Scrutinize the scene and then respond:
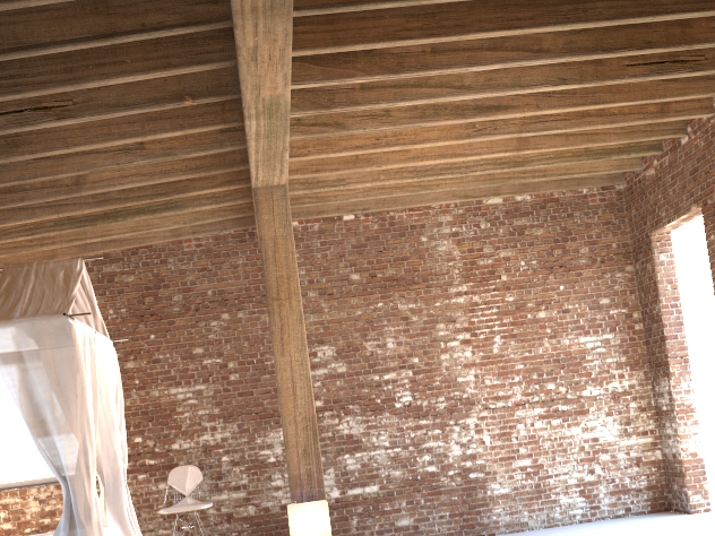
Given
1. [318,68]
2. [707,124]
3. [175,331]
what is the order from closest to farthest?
[318,68], [707,124], [175,331]

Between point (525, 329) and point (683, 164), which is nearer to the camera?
point (683, 164)

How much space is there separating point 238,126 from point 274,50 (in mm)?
2535

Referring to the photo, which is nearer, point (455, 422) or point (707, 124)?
point (707, 124)

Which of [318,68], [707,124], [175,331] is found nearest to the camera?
[318,68]

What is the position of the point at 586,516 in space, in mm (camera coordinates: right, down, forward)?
(2528, 2718, 10720)

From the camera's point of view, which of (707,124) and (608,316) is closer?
(707,124)

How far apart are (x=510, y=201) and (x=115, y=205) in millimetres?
4459

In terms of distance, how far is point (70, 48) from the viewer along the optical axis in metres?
5.71

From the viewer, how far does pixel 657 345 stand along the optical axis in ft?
35.3

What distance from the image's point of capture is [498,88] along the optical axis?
25.2ft

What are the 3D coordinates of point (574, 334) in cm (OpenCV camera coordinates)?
(241, 74, 1107)

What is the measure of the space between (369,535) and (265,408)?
177 cm

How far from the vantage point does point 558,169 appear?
1070cm

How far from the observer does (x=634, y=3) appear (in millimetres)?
6611

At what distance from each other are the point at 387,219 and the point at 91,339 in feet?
13.8

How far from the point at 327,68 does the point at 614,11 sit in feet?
6.28

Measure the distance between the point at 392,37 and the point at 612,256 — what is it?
565 cm

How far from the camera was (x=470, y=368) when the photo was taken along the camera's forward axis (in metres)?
10.9

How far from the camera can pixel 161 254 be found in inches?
428

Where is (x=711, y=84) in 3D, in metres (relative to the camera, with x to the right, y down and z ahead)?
(2.92, -1.51, 8.46)

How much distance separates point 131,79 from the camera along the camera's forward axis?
20.7ft

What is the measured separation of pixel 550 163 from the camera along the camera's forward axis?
33.1ft
